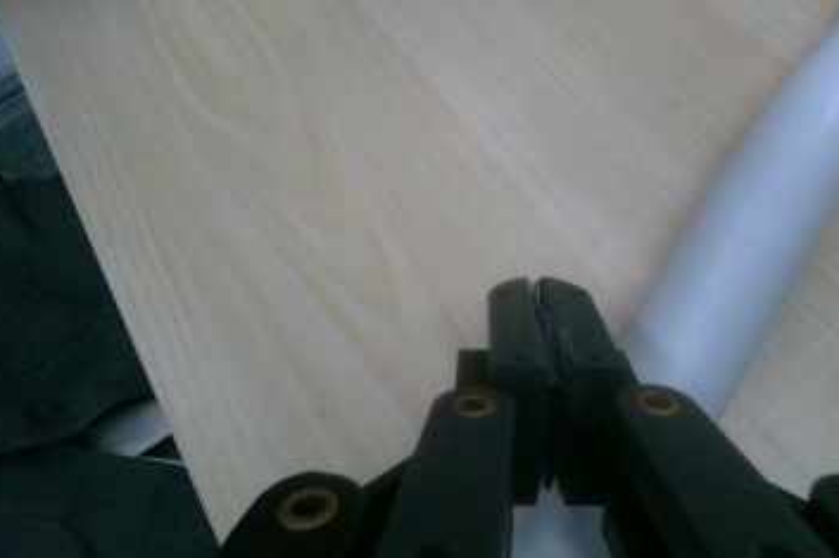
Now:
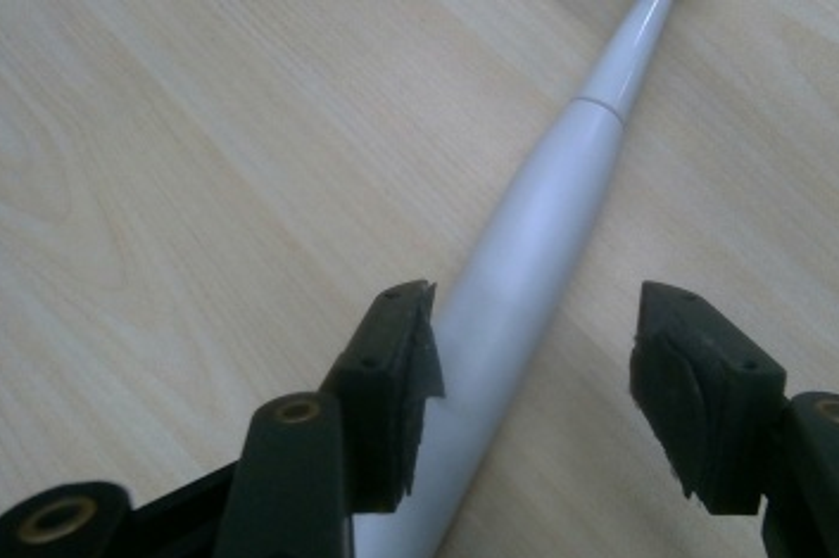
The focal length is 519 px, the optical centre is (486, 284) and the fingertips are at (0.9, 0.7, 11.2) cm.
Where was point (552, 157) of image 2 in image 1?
[795, 99]
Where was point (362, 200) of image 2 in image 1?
[571, 130]
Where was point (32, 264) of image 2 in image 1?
[230, 164]
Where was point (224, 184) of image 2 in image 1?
[428, 106]
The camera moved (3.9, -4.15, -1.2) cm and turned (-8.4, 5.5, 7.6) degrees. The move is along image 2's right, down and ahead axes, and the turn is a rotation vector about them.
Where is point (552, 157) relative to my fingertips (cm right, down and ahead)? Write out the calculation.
In image 1: (795, 99)
Lens distortion: small
With the camera's turn undone = (795, 99) rotated by (8.4, -5.5, -7.6) degrees = (718, -18)
Disparity in y = -18 - 157 = -175 px
Pixels from centre = -18 - 284 = -302 px
Depth = (focal length * move down - pixels from centre * move ahead) / disparity = (519 * (-4.15) - (-302) * (-1.2)) / (-175) = (-2153.85 - 362.4) / (-175) = -2516.25 / (-175) = 14.4 cm
Right of the camera = (x - centre x) * depth / focal length = (552 - 486) * 14.4 / 519 = 1.8 cm
Down from the camera = (y - centre y) * depth / focal length = (157 - 284) * 14.4 / 519 = -3.5 cm
Offset = (right, down, depth) - fingertips = (1.8, -3.5, 14.4) - (0.9, 0.7, 11.2) = (0.9, -4.2, 3.2) cm
Between the fingers? no
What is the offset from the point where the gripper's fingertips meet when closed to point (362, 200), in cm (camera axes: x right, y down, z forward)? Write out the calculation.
In image 1: (571, 130)
Lens distortion: small
With the camera's turn undone = (571, 130) rotated by (8.4, -5.5, -7.6) degrees = (497, 38)
Disparity in y = 38 - 200 = -162 px
Pixels from centre = 38 - 284 = -246 px
Depth = (focal length * move down - pixels from centre * move ahead) / disparity = (519 * (-4.15) - (-246) * (-1.2)) / (-162) = (-2153.85 - 295.2) / (-162) = -2449.05 / (-162) = 15.1 cm
Right of the camera = (x - centre x) * depth / focal length = (362 - 486) * 15.1 / 519 = -3.6 cm
Down from the camera = (y - centre y) * depth / focal length = (200 - 284) * 15.1 / 519 = -2.4 cm
Offset = (right, down, depth) - fingertips = (-3.6, -2.4, 15.1) - (0.9, 0.7, 11.2) = (-4.5, -3.1, 3.9) cm
Between the fingers? no
